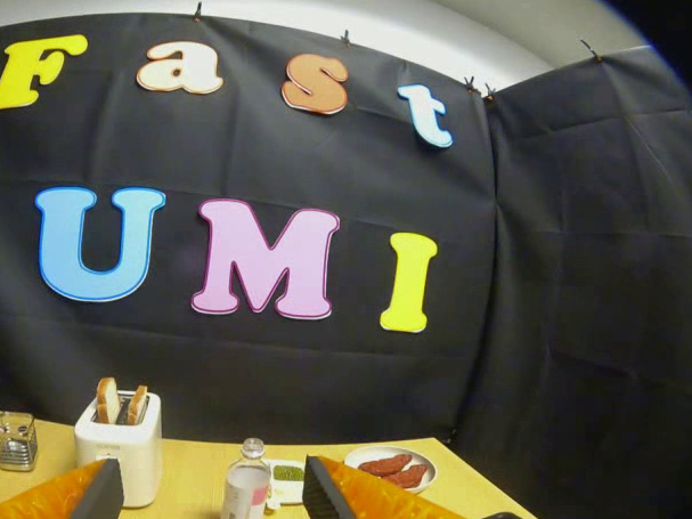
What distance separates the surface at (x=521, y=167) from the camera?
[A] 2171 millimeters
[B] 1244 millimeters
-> [B]
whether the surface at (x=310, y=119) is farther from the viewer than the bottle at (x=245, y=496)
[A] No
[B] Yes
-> [B]
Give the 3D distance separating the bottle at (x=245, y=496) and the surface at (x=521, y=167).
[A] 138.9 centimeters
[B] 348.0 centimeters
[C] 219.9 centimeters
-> [A]
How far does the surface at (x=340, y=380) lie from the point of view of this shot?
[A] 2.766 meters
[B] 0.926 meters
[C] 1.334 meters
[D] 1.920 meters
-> [B]
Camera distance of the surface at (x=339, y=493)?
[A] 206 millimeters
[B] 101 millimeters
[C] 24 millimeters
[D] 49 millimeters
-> [B]
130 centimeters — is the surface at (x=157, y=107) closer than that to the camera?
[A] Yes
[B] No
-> [A]
